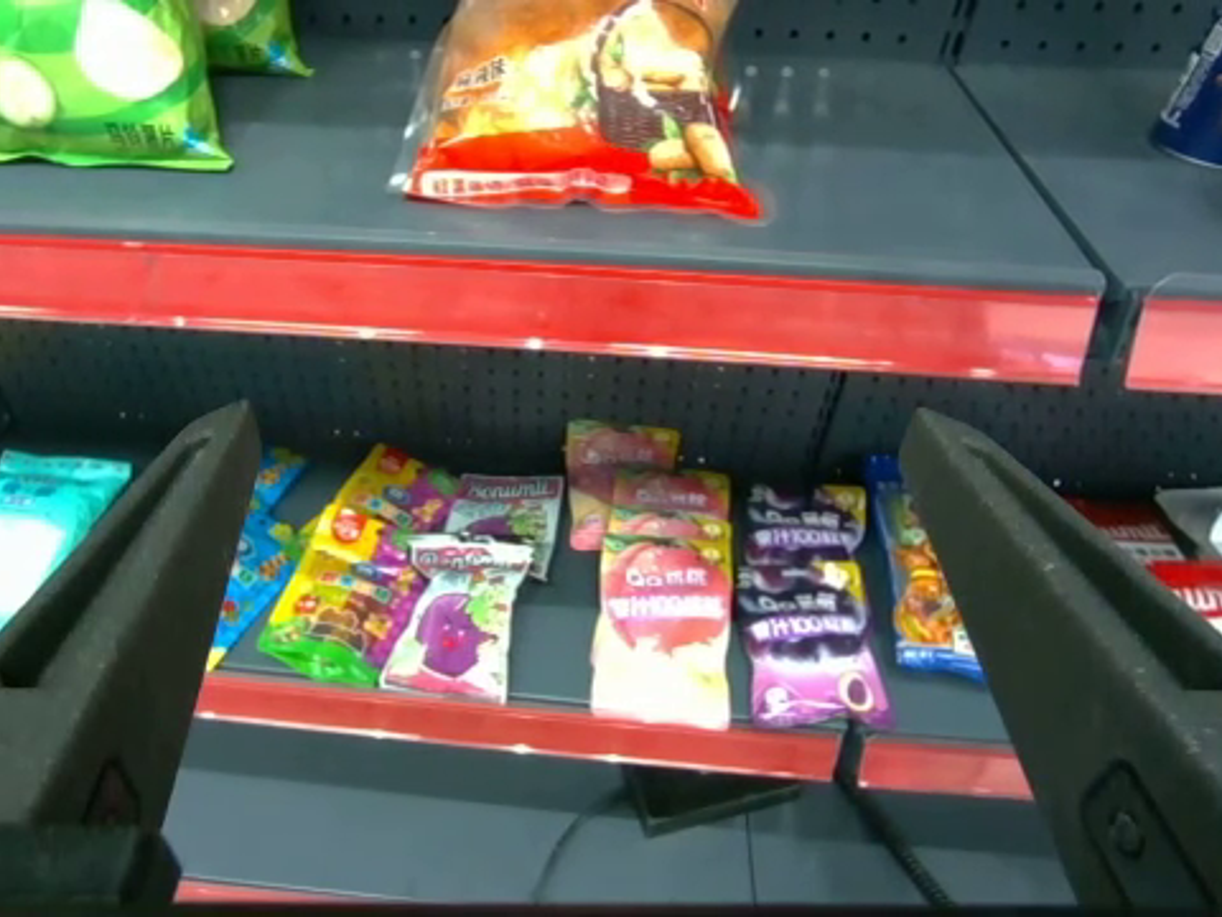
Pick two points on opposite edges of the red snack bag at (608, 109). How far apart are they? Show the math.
Physical size ≈ 15.7 cm
Endpoints: (418, 109), (726, 109)
Apparent size = 726 - 418 = 308 px
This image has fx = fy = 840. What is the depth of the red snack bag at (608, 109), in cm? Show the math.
Distance = focal length * physical size / apparent size = 840 * 15.7 / 308 = 42.8 cm
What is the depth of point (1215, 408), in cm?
76.4
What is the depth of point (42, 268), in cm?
40.7
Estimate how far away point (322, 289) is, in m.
0.395
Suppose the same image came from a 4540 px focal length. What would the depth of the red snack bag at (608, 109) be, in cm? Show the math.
Distance = focal length * physical size / apparent size = 4540 * 15.7 / 308 = 231.4 cm
